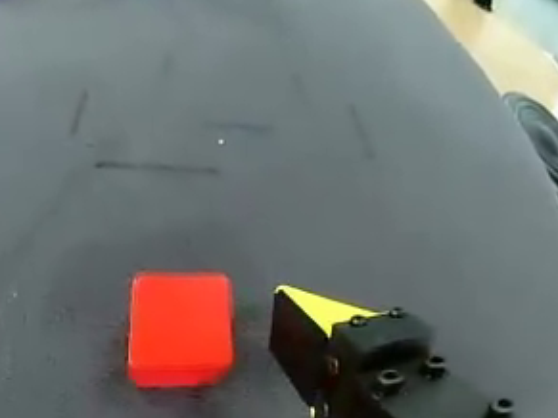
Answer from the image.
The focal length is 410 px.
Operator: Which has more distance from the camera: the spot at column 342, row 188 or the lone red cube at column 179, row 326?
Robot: The spot at column 342, row 188.
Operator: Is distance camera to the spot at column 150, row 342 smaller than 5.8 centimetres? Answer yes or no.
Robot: No.
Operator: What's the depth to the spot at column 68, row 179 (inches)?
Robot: 6.5 inches.
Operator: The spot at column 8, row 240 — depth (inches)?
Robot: 5.5 inches.
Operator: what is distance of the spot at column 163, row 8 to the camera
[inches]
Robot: 10.8 inches.
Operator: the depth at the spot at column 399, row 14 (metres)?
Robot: 0.375 metres.
